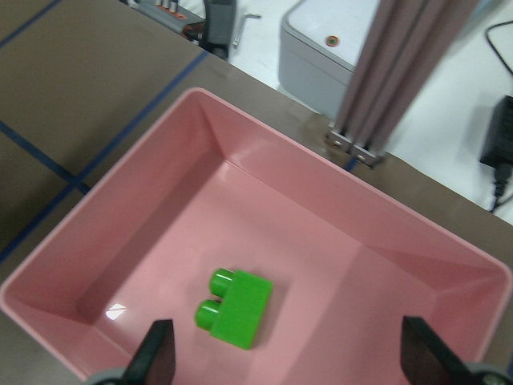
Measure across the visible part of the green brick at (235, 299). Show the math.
Real size: about 6.4 cm
Endpoints: (219, 339), (247, 272)
Size in pixels = sqrt((247 - 219)^2 + (339 - 272)^2) = 73 px
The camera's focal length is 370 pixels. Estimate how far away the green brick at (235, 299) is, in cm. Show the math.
Distance from the camera = focal length * real size / size in pixels = 370 * 6.4 / 73 = 32.4 cm
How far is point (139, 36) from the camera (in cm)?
51.2
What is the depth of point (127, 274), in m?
0.384
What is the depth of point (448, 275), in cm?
34.3
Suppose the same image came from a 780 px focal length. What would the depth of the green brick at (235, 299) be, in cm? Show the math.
Distance from the camera = focal length * real size / size in pixels = 780 * 6.4 / 73 = 68.4 cm
